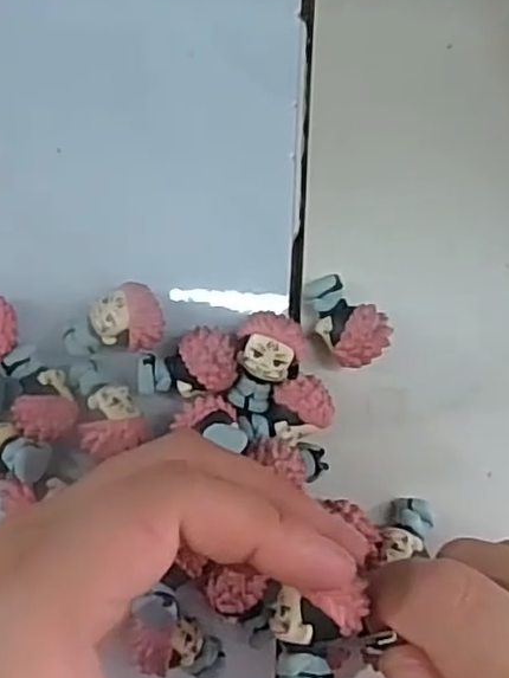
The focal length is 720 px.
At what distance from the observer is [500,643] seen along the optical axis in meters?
0.14

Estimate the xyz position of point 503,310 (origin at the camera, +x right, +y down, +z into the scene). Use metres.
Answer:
(0.079, -0.009, 0.241)

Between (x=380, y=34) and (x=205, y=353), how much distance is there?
4.69 inches

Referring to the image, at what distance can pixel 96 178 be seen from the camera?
22.2 cm

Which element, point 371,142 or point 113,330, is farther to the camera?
point 371,142

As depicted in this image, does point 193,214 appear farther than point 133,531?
Yes

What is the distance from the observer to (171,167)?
0.737ft

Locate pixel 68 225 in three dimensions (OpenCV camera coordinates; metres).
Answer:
(-0.059, -0.036, 0.221)

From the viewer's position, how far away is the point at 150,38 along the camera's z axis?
220mm

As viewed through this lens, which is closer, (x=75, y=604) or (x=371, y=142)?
(x=75, y=604)

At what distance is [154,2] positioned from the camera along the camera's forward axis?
220 millimetres

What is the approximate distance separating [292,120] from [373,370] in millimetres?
83

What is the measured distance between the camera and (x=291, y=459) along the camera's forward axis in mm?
204

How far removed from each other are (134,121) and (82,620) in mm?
154

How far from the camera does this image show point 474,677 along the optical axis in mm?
139

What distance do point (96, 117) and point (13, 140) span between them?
0.087 ft

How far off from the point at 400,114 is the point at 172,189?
0.251ft

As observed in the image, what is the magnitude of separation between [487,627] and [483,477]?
0.10 meters

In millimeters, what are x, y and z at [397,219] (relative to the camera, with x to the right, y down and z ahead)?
(44, -38, 233)

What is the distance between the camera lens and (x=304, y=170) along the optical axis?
231 millimetres

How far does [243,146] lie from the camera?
0.23 metres

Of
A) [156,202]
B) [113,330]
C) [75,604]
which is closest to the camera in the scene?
[75,604]

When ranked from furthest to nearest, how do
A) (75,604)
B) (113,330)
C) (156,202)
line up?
(156,202), (113,330), (75,604)
